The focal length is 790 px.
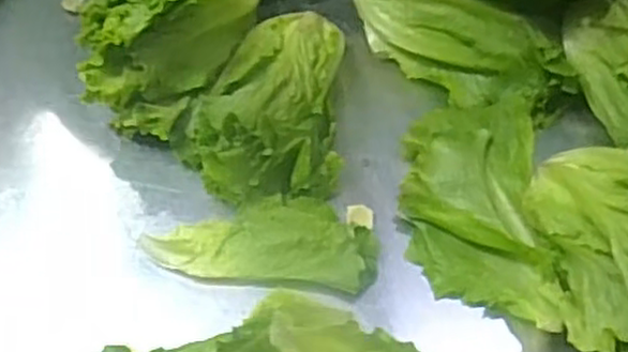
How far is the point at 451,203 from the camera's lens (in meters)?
0.537

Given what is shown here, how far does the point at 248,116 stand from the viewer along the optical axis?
1.673ft

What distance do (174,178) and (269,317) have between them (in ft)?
0.501

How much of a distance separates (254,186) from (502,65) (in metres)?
0.203

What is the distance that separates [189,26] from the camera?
57.2cm

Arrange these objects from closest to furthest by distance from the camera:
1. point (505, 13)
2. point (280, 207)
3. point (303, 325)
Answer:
point (303, 325)
point (280, 207)
point (505, 13)

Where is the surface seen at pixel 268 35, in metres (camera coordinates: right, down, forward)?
(-0.034, -0.106, 0.595)

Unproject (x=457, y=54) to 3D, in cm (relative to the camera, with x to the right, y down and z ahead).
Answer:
(10.6, -9.0, 59.0)

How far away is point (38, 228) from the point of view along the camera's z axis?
1.891ft

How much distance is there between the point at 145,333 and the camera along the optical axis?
0.610m

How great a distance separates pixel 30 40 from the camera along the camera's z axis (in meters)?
0.658

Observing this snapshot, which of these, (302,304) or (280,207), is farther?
(280,207)

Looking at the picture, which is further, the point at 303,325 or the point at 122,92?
the point at 122,92

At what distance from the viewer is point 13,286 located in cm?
55.7

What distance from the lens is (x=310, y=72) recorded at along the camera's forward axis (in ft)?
1.852

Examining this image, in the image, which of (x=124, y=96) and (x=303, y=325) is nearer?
(x=303, y=325)

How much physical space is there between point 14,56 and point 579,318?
18.91 inches

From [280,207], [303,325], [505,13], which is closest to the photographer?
[303,325]

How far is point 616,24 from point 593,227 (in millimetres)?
180

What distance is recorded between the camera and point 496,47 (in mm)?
583

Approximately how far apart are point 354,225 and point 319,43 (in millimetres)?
146

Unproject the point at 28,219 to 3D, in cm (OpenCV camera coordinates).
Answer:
(-21.1, 3.2, 57.2)

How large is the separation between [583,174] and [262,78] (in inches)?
8.77
